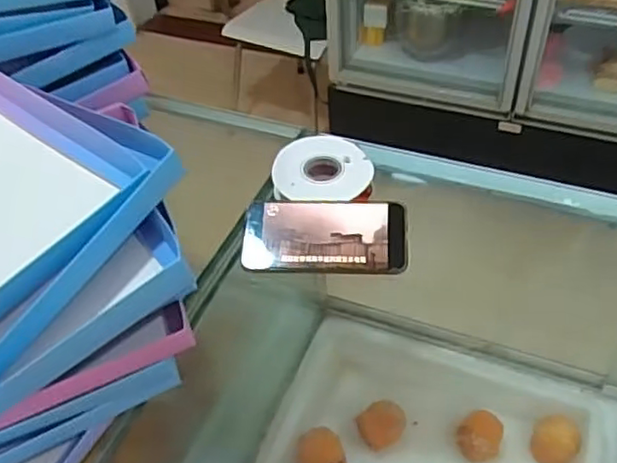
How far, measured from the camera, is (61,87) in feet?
1.94

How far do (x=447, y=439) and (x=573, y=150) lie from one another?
4.206 ft

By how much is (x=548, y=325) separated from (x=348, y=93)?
0.94 metres

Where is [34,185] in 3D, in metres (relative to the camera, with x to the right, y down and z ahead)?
(-0.256, -0.043, 0.595)

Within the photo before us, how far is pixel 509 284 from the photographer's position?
5.494 ft

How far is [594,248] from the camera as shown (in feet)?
5.04

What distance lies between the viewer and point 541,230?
1622mm

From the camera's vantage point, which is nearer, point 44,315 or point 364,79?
point 44,315

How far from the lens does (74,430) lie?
1.557ft

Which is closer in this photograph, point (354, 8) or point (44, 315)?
point (44, 315)

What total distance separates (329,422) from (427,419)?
0.432 feet

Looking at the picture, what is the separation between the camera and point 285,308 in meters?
0.88

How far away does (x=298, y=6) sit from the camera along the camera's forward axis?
2243mm

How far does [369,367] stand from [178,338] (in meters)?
0.47

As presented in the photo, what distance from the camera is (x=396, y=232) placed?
0.61m

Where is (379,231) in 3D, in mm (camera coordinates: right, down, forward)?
(70, 0, 613)

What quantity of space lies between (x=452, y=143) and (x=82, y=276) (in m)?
1.69

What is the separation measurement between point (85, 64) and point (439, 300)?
134.4 cm

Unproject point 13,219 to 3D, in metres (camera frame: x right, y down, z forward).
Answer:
(-0.276, -0.012, 0.596)

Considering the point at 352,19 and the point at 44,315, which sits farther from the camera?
the point at 352,19

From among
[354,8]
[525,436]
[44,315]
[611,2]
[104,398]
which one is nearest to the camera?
[44,315]

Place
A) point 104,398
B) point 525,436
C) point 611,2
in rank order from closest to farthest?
point 104,398 < point 525,436 < point 611,2

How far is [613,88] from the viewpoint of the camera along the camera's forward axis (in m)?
1.78
